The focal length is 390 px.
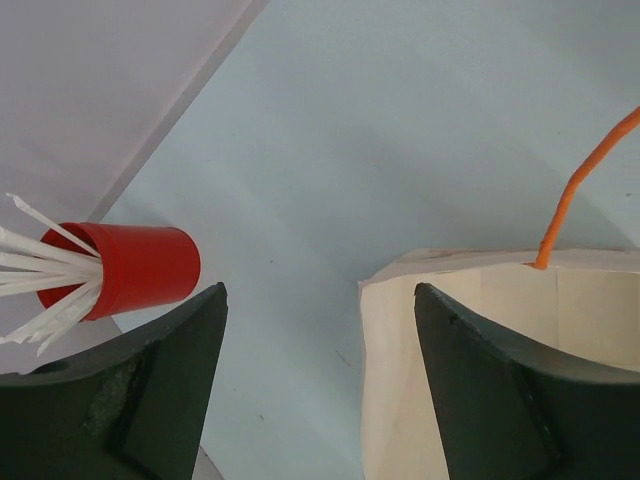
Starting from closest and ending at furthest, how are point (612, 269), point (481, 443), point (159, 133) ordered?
point (481, 443)
point (612, 269)
point (159, 133)

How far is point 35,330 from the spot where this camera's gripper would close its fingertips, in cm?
31.7

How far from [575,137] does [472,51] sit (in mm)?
138

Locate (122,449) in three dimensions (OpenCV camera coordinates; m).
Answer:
(-0.038, 0.039, 0.073)

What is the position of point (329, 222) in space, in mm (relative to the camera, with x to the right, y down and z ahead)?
(7, -25, 468)

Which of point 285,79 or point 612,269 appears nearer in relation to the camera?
point 612,269

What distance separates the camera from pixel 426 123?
16.93 inches

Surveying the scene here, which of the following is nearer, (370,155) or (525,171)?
(525,171)

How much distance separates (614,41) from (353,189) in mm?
291

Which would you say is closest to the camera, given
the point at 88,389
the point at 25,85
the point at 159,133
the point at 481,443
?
the point at 88,389

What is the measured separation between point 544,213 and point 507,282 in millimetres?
79

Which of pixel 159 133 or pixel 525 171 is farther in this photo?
pixel 159 133

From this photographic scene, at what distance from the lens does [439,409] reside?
117 mm

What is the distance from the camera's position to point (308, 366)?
1.570 feet

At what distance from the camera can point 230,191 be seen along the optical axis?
512 mm

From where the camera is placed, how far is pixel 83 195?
0.571 metres

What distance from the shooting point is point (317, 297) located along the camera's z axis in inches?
18.66

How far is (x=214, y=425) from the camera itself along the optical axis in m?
0.525

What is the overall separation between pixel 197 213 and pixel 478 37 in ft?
1.307

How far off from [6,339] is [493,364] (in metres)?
0.392

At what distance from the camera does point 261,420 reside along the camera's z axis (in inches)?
19.72

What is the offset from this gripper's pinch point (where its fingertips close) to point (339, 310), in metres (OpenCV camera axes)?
(0.021, 0.062, 0.316)

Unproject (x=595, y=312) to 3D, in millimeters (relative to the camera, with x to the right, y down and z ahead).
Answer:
(268, 68, 381)

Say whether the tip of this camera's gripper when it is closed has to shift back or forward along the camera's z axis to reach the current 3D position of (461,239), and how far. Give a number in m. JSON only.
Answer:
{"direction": "forward", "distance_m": 0.270}

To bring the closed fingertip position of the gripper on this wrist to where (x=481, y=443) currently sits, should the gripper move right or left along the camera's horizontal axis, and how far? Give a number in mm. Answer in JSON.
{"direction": "right", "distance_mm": 37}

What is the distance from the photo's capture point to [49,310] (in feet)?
1.195

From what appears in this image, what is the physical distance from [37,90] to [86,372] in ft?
1.582
